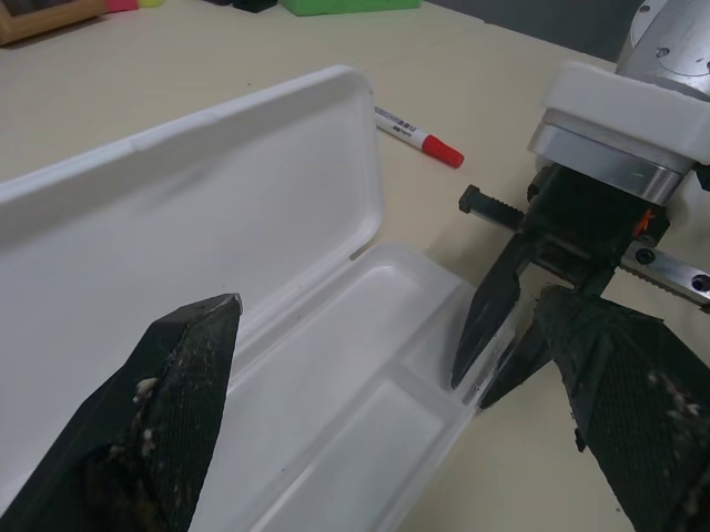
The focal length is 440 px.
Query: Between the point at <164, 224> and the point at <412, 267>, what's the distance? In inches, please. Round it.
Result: Approx. 5 inches
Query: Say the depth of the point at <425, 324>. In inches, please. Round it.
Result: Approx. 9 inches
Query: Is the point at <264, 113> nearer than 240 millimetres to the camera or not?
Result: Yep
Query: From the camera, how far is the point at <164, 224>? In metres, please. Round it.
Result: Approx. 0.15 metres
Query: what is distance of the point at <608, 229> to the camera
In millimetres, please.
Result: Approx. 158 millimetres
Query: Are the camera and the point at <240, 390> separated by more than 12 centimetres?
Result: Yep
